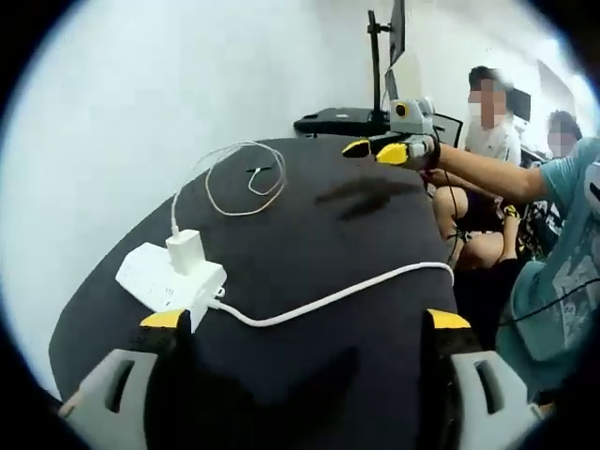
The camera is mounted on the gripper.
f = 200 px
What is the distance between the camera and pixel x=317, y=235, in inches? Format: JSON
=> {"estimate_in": 12.1}
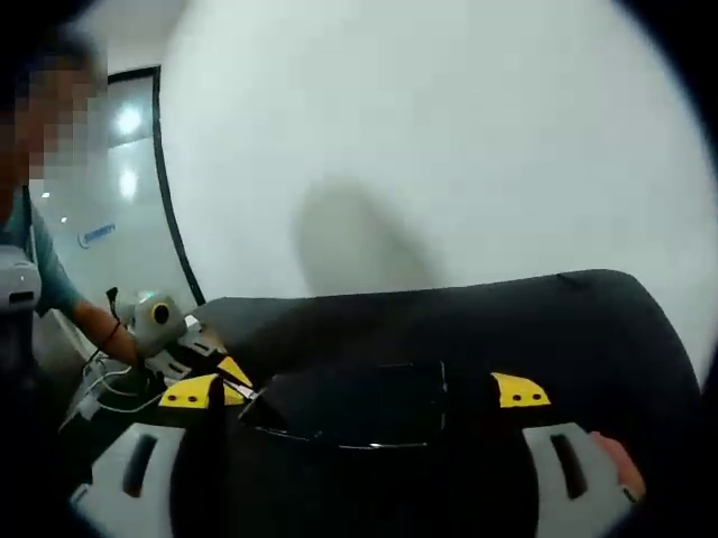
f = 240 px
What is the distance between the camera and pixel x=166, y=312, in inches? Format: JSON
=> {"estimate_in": 8.1}
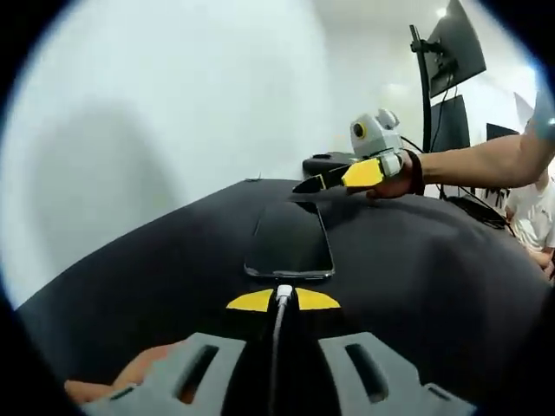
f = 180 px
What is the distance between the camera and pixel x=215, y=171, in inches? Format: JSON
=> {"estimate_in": 15.0}
